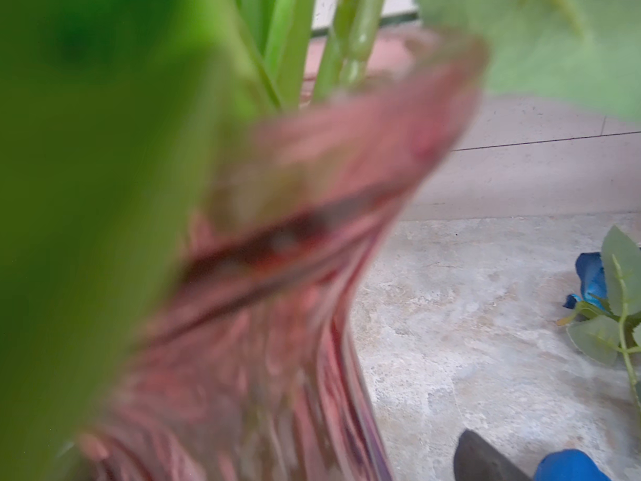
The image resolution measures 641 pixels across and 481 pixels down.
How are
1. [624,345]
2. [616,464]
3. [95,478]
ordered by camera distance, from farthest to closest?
[624,345]
[616,464]
[95,478]

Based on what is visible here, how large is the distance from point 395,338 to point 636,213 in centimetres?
27.3

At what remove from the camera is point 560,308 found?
280 mm

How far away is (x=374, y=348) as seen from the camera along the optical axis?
27.2 cm

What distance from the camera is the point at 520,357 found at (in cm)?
25.0

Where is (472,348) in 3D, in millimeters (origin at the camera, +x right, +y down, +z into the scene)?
(105, 71, 261)

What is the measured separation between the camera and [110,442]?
0.212ft

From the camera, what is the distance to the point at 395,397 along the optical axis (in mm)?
237

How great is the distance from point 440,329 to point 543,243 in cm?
14.4

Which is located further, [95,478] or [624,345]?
[624,345]

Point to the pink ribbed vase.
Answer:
[285,293]

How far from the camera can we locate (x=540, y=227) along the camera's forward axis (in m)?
0.366

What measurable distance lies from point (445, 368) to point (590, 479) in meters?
0.088

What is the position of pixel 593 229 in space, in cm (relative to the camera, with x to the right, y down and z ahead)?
(25.1, -1.0, 35.1)

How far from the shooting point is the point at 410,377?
24.8 centimetres

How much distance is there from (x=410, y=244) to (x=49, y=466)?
345 millimetres

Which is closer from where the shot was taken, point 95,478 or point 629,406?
point 95,478

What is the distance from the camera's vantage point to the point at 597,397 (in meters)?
0.223
